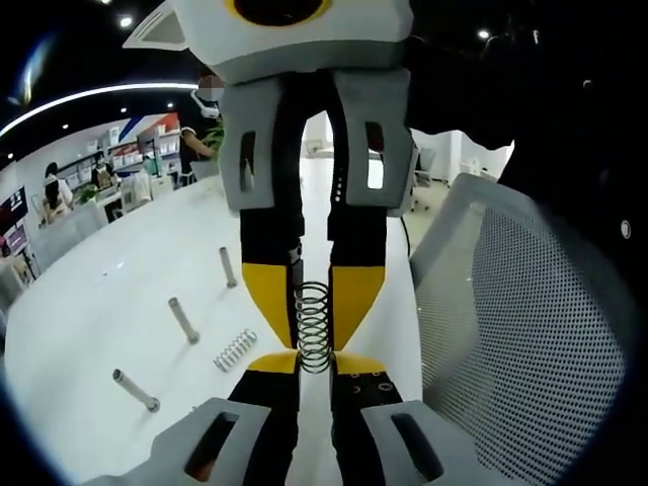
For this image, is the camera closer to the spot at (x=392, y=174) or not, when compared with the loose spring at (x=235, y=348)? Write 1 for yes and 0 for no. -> 1
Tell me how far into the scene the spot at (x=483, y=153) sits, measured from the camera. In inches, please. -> 110.5 inches
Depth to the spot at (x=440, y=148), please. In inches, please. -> 136.7 inches
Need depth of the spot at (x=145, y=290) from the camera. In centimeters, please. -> 26.3 centimeters
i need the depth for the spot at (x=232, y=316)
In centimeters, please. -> 23.1 centimeters
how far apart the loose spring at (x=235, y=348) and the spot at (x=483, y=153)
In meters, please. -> 4.475 meters
